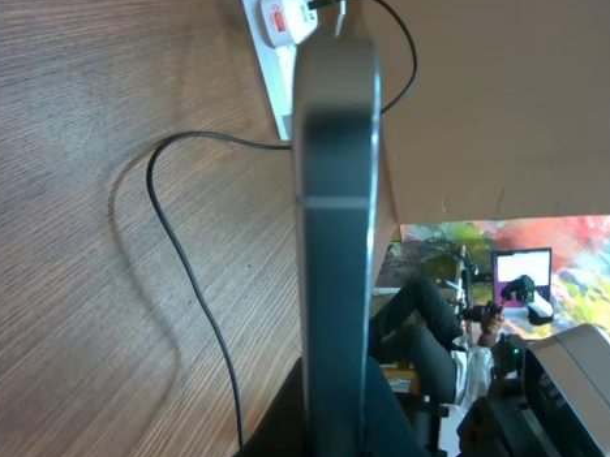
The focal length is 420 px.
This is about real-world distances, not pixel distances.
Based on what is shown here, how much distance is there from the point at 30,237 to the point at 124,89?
117 millimetres

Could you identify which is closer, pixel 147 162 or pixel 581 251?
pixel 147 162

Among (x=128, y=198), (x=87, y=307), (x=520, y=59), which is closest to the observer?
(x=87, y=307)

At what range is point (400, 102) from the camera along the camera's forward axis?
0.812 m

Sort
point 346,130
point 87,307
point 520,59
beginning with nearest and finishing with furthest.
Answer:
1. point 346,130
2. point 87,307
3. point 520,59

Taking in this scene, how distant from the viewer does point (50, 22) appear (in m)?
0.251

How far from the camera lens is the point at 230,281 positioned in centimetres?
39.7

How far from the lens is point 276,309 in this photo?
1.562 feet

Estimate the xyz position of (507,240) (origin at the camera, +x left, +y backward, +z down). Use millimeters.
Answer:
(-1197, -2404, 69)

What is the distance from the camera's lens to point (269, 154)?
0.464 m

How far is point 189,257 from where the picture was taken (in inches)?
13.83

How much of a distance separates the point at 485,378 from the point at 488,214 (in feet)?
3.378

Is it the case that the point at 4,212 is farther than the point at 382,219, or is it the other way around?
the point at 382,219

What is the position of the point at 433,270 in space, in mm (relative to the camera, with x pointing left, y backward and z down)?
(-746, -2404, 242)

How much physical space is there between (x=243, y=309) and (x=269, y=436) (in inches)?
14.29

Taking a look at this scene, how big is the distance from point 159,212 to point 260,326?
0.177 metres

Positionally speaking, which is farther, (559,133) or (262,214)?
(559,133)

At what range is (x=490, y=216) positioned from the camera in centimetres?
88.3

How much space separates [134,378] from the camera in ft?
0.980

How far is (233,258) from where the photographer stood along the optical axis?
1.326 ft

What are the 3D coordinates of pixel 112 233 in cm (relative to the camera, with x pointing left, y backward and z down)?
(12.5, -28.6, 0.3)

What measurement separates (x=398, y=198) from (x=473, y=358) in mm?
1098

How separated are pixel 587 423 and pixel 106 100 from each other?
0.994ft
